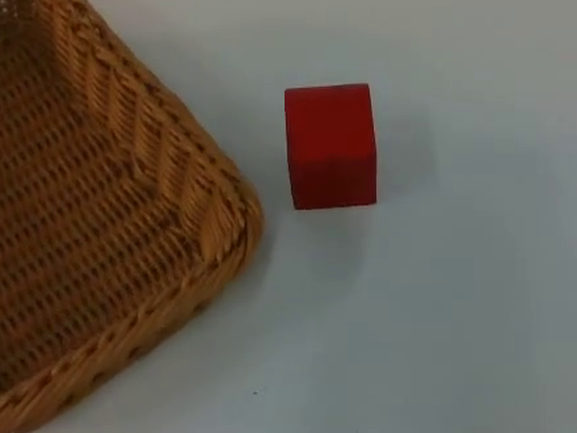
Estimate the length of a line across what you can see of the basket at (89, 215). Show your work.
Real size ~ 21.3 cm
Edges: (95, 12), (95, 387)
Size in the image = 387 - 12 = 375 px
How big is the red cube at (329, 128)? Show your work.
Real size ~ 6.6 cm
Edges: (327, 87), (335, 206)
Size in the image = sqrt((335 - 327)**2 + (206 - 87)**2) = 119 px
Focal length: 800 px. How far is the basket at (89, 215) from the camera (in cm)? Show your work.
Depth = focal length * real size / size in the image = 800 * 21.3 / 375 = 45.4 cm
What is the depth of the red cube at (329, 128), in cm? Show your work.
Depth = focal length * real size / size in the image = 800 * 6.6 / 119 = 44.4 cm
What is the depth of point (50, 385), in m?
0.354
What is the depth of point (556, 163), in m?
0.477
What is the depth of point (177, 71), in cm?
51.8
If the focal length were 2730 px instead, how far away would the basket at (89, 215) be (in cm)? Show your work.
Depth = focal length * real size / size in the image = 2730 * 21.3 / 375 = 155.1 cm
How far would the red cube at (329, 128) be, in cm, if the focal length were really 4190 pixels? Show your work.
Depth = focal length * real size / size in the image = 4190 * 6.6 / 119 = 232.4 cm
